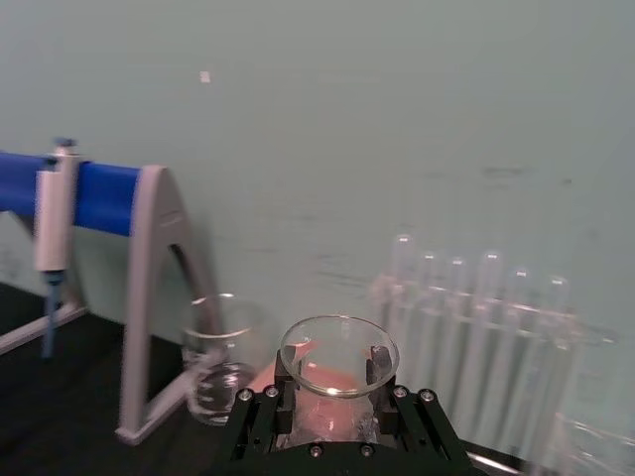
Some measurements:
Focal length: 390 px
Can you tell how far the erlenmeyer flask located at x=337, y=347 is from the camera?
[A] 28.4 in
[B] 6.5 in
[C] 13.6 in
B

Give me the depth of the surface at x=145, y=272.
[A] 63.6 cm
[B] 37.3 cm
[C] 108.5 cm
B

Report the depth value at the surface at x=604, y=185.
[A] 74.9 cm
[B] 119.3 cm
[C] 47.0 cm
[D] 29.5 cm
D

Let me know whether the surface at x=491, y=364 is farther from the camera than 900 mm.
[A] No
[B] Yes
A

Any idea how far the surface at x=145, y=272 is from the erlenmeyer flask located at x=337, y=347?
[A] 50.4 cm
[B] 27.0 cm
B

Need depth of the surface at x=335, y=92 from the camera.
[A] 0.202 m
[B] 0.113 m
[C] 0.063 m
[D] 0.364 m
D

